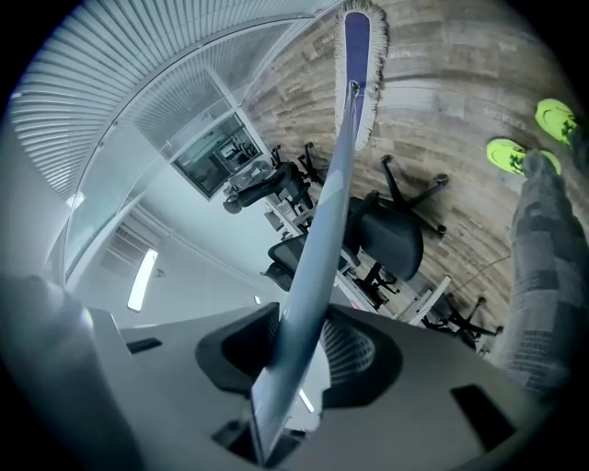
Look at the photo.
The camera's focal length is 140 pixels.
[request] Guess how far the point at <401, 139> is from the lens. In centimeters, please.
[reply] 61.8
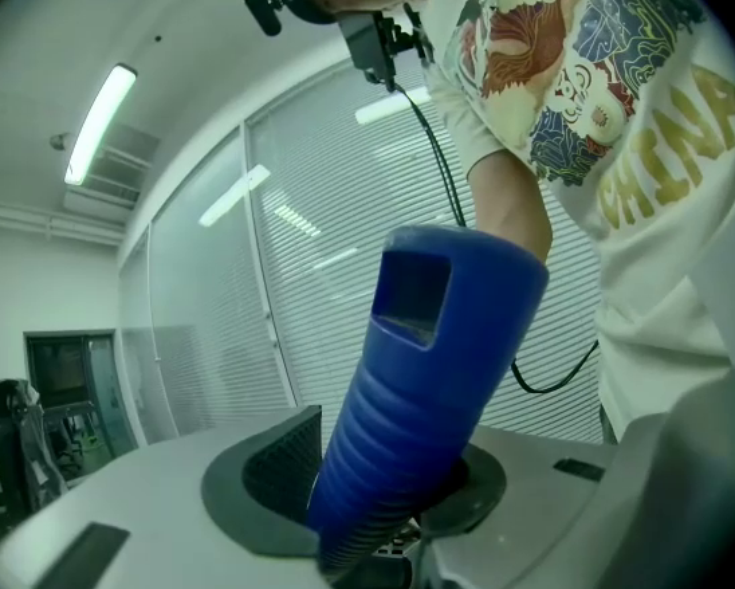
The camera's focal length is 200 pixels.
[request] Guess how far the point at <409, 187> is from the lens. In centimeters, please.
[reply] 65.3
